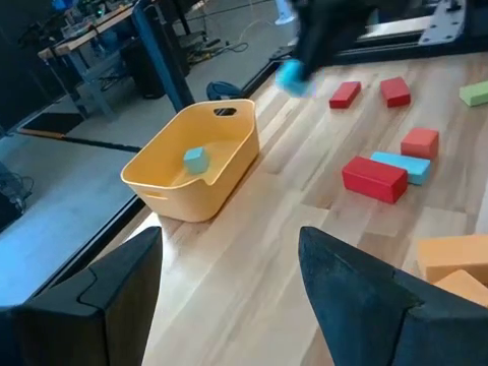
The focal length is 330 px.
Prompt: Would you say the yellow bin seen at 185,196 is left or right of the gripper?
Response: The yellow bin seen at 185,196? left.

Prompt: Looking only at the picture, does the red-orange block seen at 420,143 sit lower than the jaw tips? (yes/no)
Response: No.

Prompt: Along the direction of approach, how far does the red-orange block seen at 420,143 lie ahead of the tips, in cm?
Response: About 26.5 centimetres, forward only.

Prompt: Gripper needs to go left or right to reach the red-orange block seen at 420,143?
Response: right

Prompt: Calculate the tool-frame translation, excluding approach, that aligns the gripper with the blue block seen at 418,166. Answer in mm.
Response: The sideways and vertical offset from the gripper's axis to the blue block seen at 418,166 is 223 millimetres to the right and 47 millimetres down.

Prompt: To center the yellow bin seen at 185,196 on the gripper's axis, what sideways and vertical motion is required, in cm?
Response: The alignment correction needed for the yellow bin seen at 185,196 in the tool frame is 3.5 centimetres to the left and 9.7 centimetres down.

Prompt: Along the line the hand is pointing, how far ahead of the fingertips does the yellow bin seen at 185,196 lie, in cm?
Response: 28.4 centimetres from the fingertips.

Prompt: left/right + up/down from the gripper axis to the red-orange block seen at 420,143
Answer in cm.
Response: It's 23.1 centimetres to the right and 2.5 centimetres down in the gripper's frame.

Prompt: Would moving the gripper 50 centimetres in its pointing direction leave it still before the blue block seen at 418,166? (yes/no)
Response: No.

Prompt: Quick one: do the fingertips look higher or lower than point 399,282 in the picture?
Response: In the picture, the fingertips appear higher than point 399,282.

